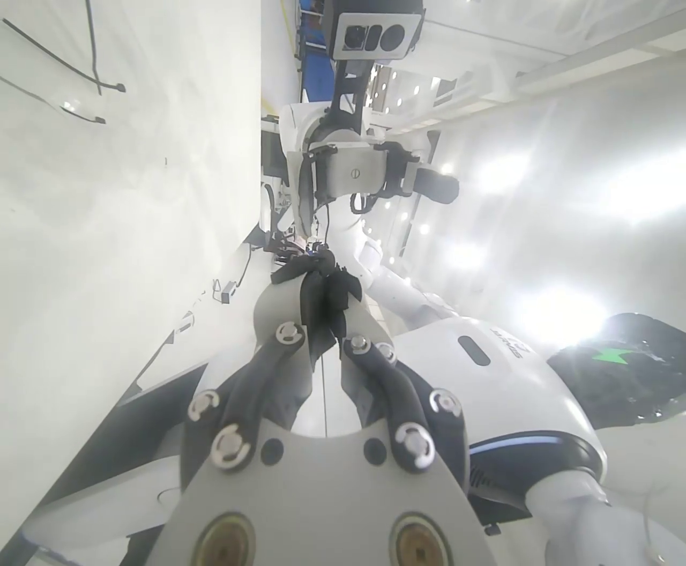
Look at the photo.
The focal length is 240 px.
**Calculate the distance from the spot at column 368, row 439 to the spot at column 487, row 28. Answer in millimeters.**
About 6096 millimeters.

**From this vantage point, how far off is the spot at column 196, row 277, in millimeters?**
About 387 millimeters.

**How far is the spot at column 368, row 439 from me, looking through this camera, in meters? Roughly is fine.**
About 0.06 meters.

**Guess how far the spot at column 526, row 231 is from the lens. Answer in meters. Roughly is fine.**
About 4.04 meters.

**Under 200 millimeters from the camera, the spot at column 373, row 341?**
Yes.

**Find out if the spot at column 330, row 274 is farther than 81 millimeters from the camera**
Yes.

